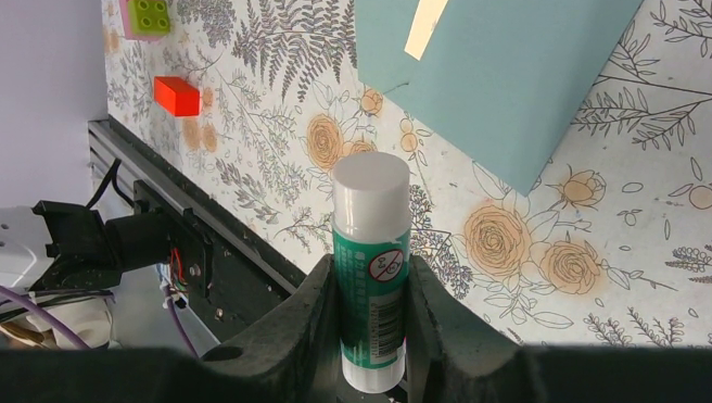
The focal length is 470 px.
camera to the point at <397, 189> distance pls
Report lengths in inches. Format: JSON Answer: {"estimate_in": 4.1}
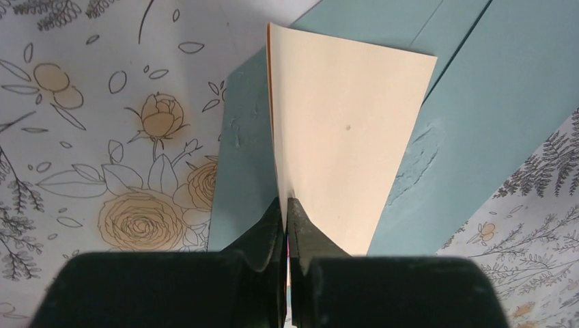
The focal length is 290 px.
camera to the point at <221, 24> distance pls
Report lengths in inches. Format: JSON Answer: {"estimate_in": 4.2}
